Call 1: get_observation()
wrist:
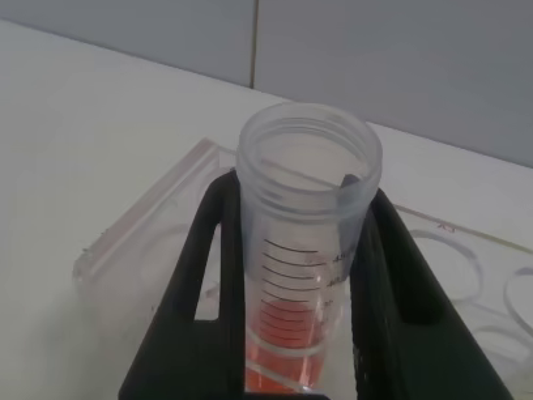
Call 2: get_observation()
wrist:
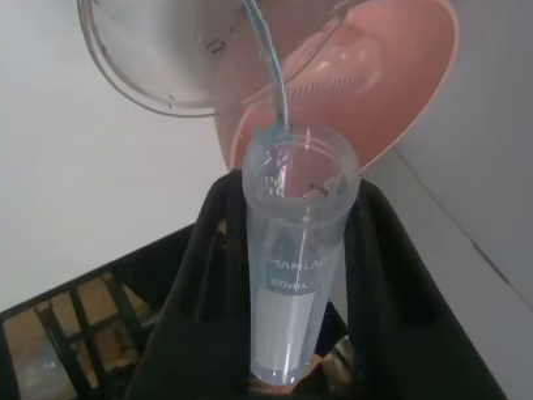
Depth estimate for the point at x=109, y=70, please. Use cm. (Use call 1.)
Close to 38.1 centimeters.
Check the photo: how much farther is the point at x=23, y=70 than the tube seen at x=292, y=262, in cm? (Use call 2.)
The point at x=23, y=70 is 8.4 centimeters farther back.
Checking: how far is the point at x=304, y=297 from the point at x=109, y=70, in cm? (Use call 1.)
roughly 33.9 centimeters
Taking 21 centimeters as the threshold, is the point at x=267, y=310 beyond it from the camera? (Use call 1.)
no
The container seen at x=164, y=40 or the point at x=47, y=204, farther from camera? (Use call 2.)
My answer is the point at x=47, y=204.
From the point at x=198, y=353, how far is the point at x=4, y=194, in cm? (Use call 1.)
About 23.1 centimeters.
